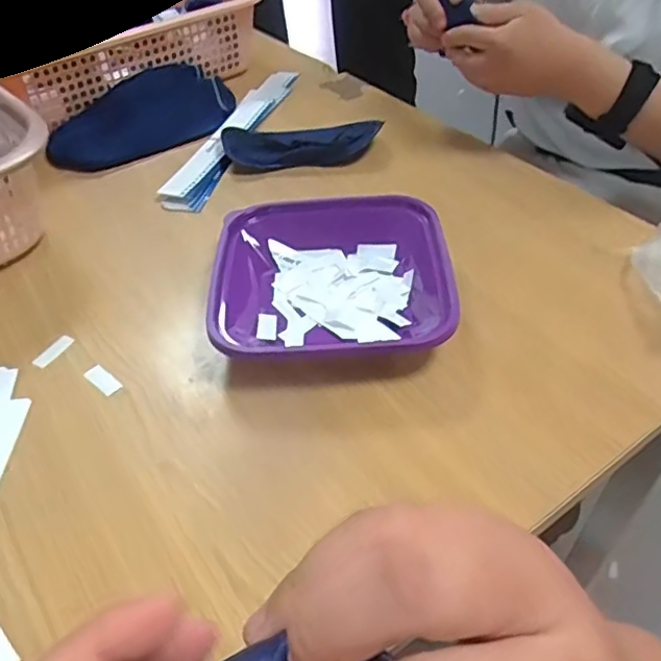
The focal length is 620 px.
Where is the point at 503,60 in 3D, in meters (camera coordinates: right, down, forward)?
(0.161, -0.252, 0.579)

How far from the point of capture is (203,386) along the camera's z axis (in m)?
0.453

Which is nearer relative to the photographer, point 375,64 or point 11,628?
point 11,628

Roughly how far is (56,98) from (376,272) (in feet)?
1.495

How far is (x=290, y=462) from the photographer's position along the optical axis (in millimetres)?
403

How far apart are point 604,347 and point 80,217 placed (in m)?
0.492

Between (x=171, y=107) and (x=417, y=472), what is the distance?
554mm

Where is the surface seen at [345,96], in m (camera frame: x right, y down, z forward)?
(0.019, -0.292, 0.773)

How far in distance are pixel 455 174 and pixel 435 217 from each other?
0.129 meters

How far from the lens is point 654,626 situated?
1.007m

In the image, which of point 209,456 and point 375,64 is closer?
point 209,456

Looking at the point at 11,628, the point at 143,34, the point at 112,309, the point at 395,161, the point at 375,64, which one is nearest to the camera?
the point at 11,628

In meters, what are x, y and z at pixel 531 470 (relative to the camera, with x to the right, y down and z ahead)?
(0.127, 0.089, 0.391)

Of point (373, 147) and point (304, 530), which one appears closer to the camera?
point (304, 530)

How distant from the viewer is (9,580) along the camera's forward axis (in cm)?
35.7

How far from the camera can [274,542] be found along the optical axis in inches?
14.47

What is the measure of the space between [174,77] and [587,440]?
637 millimetres

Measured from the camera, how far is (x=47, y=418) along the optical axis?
44.5 cm

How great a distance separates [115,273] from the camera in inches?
21.76

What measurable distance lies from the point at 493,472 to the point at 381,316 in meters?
0.153

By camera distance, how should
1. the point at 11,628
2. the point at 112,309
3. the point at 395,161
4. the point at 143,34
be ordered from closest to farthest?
the point at 11,628 < the point at 112,309 < the point at 395,161 < the point at 143,34

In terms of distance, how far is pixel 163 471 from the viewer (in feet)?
1.335

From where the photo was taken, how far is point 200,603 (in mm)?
342
